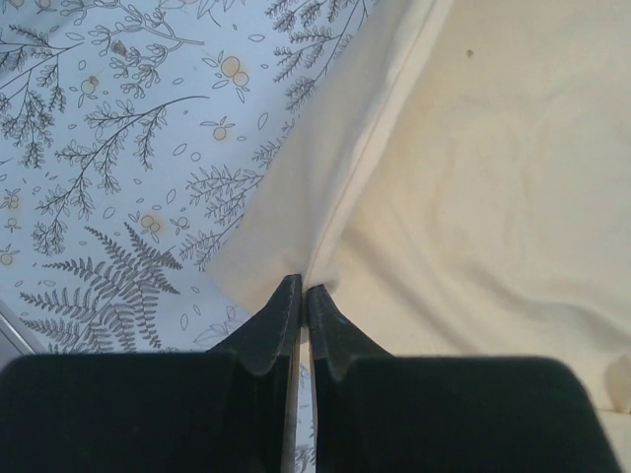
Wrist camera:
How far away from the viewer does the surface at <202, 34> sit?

About 242 mm.

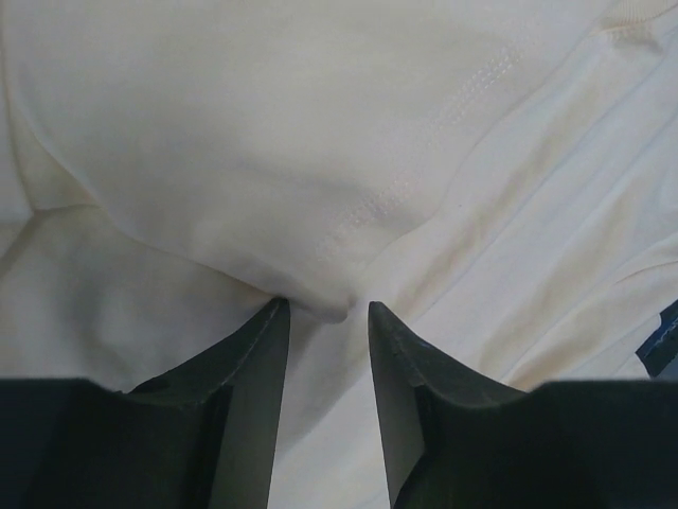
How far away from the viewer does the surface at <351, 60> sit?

About 121 mm.

